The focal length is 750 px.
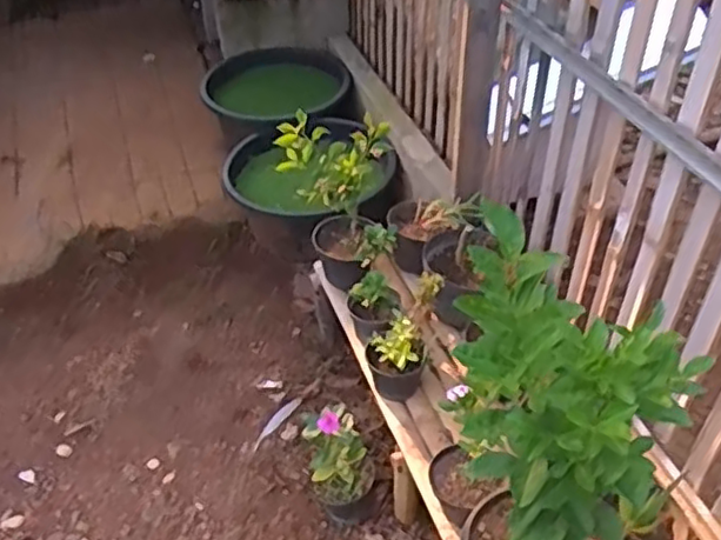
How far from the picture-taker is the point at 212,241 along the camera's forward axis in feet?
8.218

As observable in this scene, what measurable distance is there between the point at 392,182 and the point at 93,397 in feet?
3.619

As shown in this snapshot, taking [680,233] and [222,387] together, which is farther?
[222,387]

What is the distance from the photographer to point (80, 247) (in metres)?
2.545

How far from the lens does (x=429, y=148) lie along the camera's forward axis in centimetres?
237.9

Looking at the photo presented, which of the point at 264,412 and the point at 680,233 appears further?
the point at 264,412

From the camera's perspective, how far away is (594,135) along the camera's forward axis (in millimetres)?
1558

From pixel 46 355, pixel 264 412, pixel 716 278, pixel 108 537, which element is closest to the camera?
pixel 716 278

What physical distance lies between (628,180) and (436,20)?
1.007 metres

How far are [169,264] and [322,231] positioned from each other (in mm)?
786

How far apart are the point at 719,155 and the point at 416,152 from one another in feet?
4.247

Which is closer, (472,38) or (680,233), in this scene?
(680,233)

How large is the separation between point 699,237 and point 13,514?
1626 mm

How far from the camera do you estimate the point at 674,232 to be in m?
1.345

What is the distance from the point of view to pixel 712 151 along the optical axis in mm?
1209

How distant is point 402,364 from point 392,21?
4.904 ft

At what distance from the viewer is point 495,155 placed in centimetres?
199.3

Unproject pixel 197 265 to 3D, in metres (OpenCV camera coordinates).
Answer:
(-0.540, -0.014, 2.442)

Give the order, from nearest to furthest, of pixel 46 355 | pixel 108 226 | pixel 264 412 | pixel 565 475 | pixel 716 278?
pixel 565 475 → pixel 716 278 → pixel 264 412 → pixel 46 355 → pixel 108 226

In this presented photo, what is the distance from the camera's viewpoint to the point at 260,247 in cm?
242.5

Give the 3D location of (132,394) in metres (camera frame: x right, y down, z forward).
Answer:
(-0.640, 0.350, 2.051)

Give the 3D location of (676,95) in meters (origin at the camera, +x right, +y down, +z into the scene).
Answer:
(0.525, -0.288, 1.279)

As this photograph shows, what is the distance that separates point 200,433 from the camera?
75.89 inches
